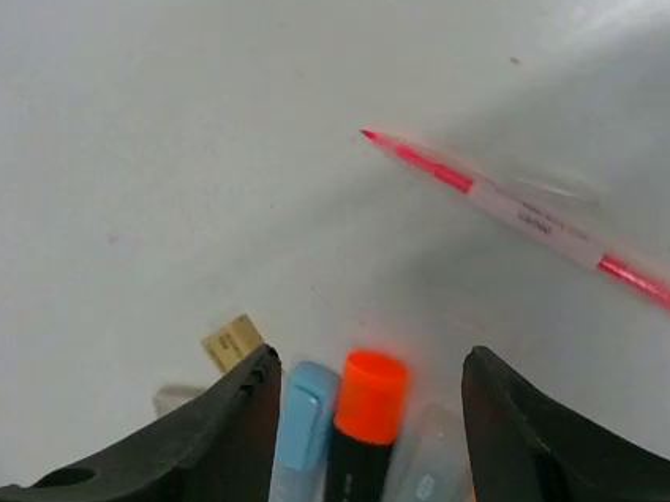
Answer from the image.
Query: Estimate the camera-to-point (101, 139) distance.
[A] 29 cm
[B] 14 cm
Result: [A]
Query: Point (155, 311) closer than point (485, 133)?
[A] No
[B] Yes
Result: [A]
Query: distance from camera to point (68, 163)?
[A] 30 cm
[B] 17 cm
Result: [A]
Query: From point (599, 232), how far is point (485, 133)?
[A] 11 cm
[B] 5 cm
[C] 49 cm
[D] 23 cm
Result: [B]
